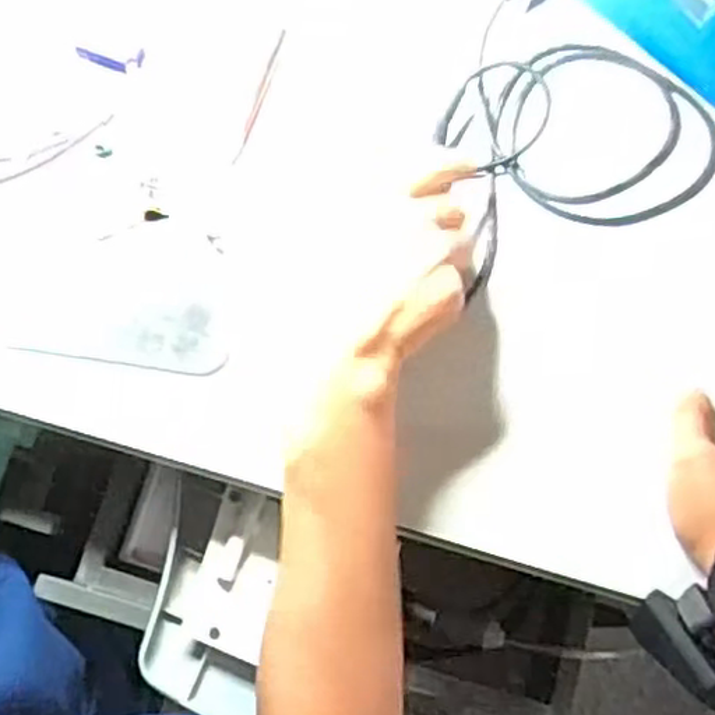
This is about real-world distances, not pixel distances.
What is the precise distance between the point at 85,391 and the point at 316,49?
0.285 m

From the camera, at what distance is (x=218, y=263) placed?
0.560m

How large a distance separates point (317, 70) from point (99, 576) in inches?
15.14

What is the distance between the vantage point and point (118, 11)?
0.608 metres

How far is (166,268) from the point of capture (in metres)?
0.560

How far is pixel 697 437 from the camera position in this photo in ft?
1.762

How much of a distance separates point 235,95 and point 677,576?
0.413 metres

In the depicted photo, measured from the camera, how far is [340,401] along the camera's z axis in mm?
461

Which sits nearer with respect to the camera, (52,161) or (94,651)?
(52,161)

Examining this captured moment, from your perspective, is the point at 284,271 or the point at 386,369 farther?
the point at 284,271

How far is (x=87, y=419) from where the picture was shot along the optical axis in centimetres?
52.4

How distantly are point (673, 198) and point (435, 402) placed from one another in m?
0.220

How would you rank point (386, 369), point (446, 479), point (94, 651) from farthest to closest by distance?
point (94, 651) > point (446, 479) > point (386, 369)

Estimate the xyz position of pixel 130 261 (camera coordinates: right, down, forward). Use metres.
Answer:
(-0.146, -0.062, 0.561)

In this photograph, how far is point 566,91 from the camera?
62.7 cm

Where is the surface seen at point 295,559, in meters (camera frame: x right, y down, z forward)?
(-0.033, 0.106, 0.459)

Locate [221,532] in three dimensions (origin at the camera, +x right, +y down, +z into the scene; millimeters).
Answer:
(-90, 116, 574)

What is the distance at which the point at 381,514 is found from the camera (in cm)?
46.6

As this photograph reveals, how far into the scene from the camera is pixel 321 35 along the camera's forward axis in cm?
62.3

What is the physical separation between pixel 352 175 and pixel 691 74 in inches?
9.78

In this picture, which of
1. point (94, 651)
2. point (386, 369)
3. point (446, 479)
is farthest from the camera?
point (94, 651)

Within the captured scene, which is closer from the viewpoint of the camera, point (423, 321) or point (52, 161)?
point (423, 321)

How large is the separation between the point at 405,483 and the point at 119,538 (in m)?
0.241
